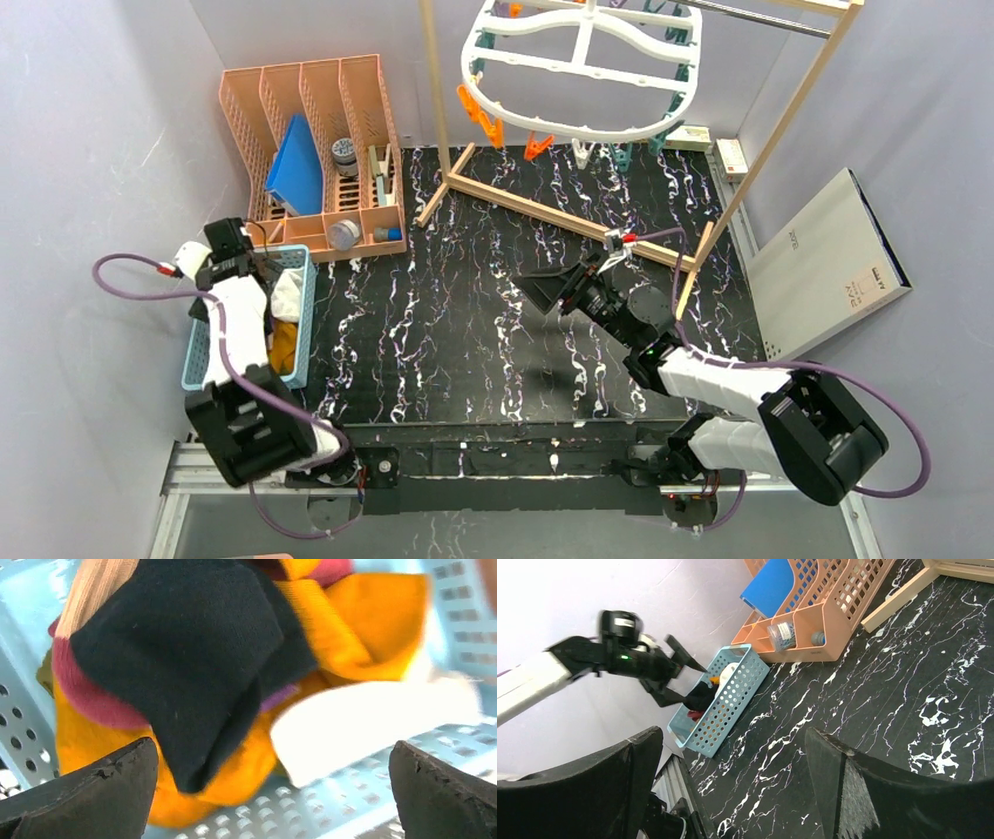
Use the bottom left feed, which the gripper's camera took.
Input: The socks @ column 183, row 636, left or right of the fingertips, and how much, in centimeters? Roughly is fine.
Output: Left 4 centimeters
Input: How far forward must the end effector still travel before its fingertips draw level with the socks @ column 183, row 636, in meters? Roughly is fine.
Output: 0.04 meters
